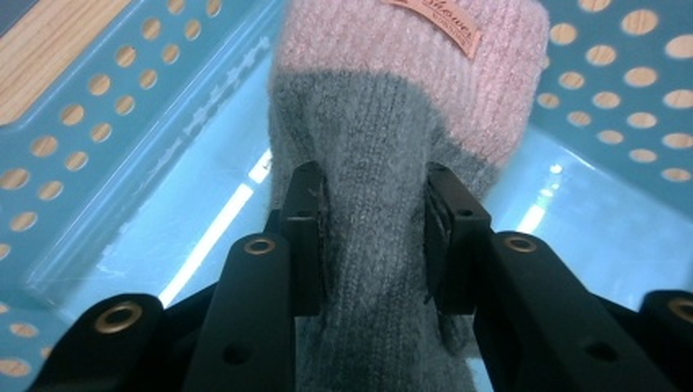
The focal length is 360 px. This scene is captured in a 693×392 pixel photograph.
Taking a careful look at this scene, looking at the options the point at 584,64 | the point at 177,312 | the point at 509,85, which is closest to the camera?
the point at 177,312

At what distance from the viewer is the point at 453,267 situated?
0.259ft

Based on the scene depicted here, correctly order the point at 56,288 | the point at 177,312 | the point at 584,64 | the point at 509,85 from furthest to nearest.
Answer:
the point at 56,288
the point at 584,64
the point at 509,85
the point at 177,312

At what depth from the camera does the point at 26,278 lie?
5.90 inches

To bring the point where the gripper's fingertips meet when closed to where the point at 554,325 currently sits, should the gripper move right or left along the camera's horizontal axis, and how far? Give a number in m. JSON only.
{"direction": "right", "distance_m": 0.026}

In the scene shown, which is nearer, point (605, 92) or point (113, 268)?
point (605, 92)

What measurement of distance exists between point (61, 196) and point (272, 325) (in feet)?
0.456

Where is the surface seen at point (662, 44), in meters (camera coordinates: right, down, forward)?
(0.098, -0.047, 0.109)

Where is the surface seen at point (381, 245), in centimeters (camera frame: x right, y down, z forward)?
(0.8, 1.1, 8.2)

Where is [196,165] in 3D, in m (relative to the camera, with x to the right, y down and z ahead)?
(-0.071, -0.015, 0.169)

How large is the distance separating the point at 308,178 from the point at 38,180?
112mm

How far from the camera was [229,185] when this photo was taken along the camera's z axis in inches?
6.58

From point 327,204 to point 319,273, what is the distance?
0.055 feet

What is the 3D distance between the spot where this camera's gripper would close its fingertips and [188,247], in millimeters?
97

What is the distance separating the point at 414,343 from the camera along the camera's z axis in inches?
3.17

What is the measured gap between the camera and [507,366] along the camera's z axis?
62 mm

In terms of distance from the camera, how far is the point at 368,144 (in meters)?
0.083

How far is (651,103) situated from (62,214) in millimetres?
233

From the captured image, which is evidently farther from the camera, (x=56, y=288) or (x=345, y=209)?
(x=56, y=288)

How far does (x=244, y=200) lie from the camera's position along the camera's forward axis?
0.544 feet

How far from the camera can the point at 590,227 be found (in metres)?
0.164

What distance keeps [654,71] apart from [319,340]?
13.6 centimetres

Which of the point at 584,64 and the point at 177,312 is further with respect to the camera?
the point at 584,64

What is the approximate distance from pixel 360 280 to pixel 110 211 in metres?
0.137

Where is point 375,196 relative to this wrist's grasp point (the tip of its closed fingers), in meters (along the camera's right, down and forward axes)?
(0.002, 0.005, -0.025)

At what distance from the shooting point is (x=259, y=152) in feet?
0.562

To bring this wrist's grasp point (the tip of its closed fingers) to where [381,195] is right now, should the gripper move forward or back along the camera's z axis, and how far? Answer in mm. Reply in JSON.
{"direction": "back", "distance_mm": 25}
